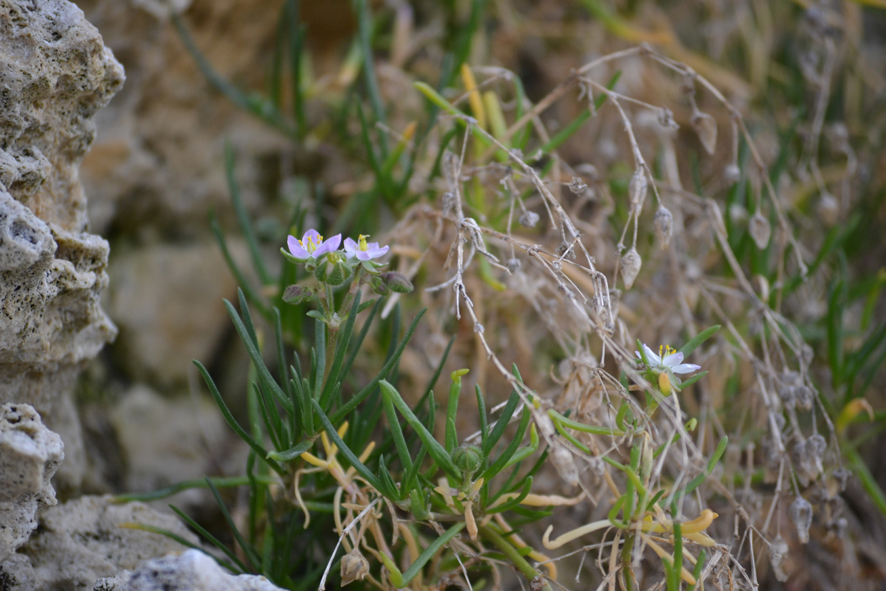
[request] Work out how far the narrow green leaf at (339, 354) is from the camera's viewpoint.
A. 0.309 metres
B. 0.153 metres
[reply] B
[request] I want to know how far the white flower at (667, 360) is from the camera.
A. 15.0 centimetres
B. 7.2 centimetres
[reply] A
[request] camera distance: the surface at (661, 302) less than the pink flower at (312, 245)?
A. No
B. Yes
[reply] A
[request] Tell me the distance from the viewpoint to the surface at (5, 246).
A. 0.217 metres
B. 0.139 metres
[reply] B
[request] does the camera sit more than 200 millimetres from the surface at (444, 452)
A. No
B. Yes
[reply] A
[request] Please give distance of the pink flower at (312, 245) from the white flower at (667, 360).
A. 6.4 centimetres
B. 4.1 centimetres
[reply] A
